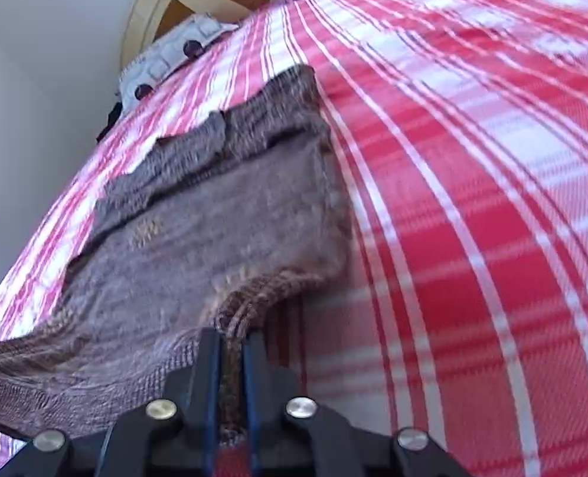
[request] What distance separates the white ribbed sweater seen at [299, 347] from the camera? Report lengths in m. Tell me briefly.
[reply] I can't spot any white ribbed sweater.
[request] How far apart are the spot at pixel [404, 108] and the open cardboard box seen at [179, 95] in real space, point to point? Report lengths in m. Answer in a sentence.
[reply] I don't see the open cardboard box anywhere in the frame.
[request] depth check: the spot at pixel [153, 236] vs the bed seen at [502, 199], which is farther
Tell me briefly.
[reply] The farther one is the spot at pixel [153, 236].
